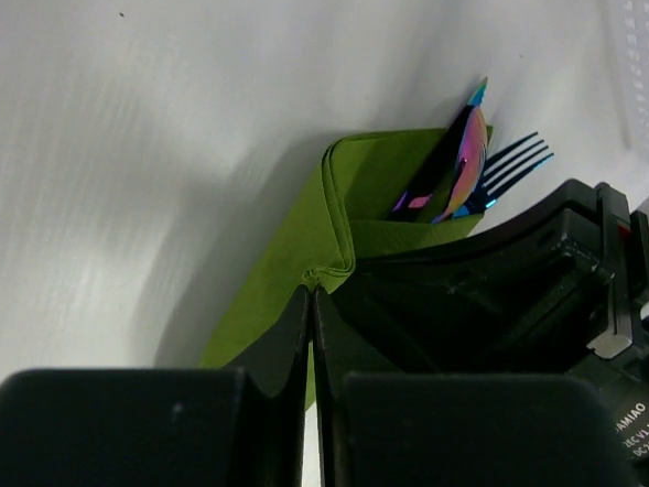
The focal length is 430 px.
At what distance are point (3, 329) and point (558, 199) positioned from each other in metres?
0.209

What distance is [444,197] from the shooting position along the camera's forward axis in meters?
0.227

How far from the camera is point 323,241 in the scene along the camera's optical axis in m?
0.169

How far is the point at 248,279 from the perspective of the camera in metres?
0.193

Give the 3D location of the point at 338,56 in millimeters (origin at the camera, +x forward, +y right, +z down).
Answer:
(181, 6, -78)

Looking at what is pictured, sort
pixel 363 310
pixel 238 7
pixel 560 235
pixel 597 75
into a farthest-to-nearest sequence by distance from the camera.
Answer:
pixel 597 75 → pixel 363 310 → pixel 238 7 → pixel 560 235

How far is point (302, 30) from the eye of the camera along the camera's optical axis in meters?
0.169

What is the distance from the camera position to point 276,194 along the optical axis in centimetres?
19.0

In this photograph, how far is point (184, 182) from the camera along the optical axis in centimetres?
16.9

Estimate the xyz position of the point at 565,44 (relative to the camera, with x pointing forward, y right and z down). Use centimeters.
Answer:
(24.5, 13.7, -11.3)

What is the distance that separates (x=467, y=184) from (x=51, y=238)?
0.190m

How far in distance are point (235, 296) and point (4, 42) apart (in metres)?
0.123

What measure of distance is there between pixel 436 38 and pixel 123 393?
211 mm

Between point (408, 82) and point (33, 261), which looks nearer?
point (33, 261)

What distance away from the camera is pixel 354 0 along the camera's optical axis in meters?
0.175

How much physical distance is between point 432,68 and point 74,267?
0.178m

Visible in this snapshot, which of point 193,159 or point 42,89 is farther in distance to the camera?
point 193,159

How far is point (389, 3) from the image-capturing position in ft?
0.602

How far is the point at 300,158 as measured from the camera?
19.0cm

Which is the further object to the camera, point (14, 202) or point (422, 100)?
point (422, 100)

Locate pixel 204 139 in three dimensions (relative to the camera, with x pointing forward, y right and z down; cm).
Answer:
(16.7, -4.7, -4.0)

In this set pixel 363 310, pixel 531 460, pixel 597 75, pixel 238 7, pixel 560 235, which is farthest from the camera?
pixel 597 75

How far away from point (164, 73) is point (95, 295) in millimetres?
89
